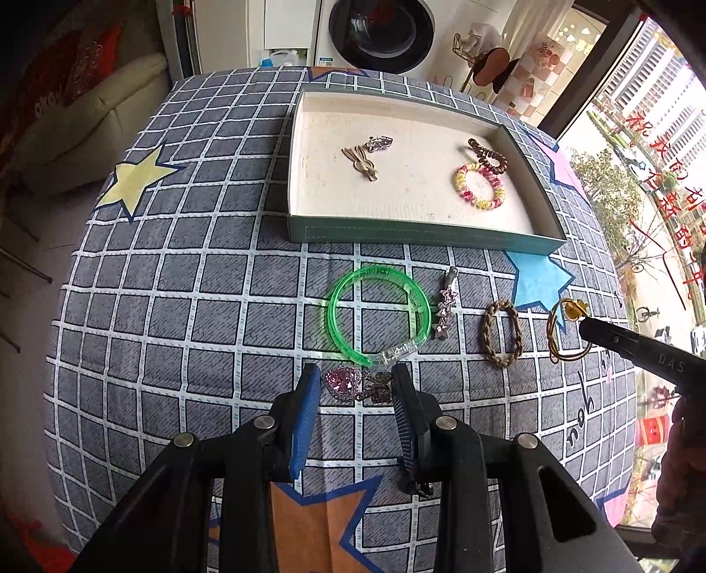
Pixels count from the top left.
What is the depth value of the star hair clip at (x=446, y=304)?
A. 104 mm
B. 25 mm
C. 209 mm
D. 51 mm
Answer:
C. 209 mm
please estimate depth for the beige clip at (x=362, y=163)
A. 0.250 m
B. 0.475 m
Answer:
A. 0.250 m
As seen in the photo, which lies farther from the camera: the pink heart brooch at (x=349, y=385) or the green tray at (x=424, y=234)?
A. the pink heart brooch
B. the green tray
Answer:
B. the green tray
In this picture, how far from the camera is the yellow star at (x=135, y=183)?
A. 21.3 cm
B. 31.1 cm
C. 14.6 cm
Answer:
A. 21.3 cm
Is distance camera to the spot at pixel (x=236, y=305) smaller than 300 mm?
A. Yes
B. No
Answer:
A. Yes
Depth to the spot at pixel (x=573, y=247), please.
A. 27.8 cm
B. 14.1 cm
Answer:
A. 27.8 cm
